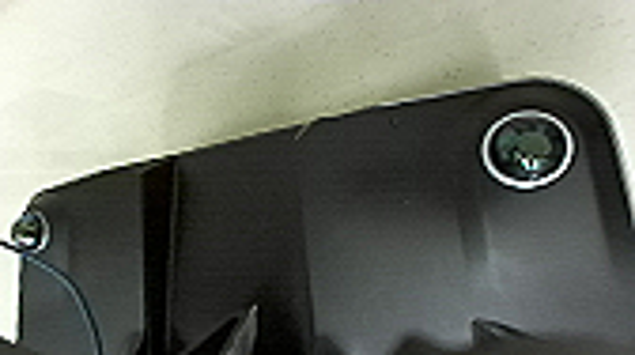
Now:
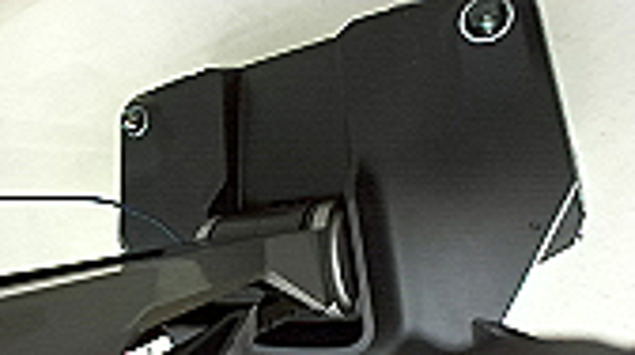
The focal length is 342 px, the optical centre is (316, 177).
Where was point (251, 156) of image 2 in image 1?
[183, 288]
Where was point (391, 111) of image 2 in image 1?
[372, 277]
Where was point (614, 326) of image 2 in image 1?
out of view
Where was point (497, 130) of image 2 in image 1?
[542, 333]
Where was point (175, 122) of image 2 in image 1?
[83, 234]
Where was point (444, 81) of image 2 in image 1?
[455, 239]
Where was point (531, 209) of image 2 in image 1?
out of view
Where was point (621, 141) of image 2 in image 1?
out of view
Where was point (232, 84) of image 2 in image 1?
[159, 185]
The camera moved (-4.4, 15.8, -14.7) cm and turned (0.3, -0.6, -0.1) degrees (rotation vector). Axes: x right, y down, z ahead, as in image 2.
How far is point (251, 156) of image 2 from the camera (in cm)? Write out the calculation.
Same point in image 1: (183, 288)
Lens distortion: small
Without the rotation = (183, 288) rotated by (-0.3, 0.6, 0.1) degrees = (187, 289)
Parallax in y = 289 − 156 = 133 px
Pixels from centre = 289 − 177 = 112 px
Depth = (focal length × move down − pixels from centre × move ahead) / parallax = (342 × 15.8 − 112 × (-14.7)) / 133 = (5403.6 − (-1646.4)) / 133 = 7050 / 133 = 53.0 cm
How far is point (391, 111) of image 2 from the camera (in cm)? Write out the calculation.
Same point in image 1: (372, 277)
Lens distortion: small
Without the rotation = (372, 277) rotated by (-0.3, 0.6, 0.1) degrees = (376, 279)
Parallax in y = 279 − 111 = 168 px
Pixels from centre = 279 − 177 = 102 px
Depth = (focal length × move down − pixels from centre × move ahead) / parallax = (342 × 15.8 − 102 × (-14.7)) / 168 = (5403.6 − (-1499.4)) / 168 = 6903 / 168 = 41.1 cm
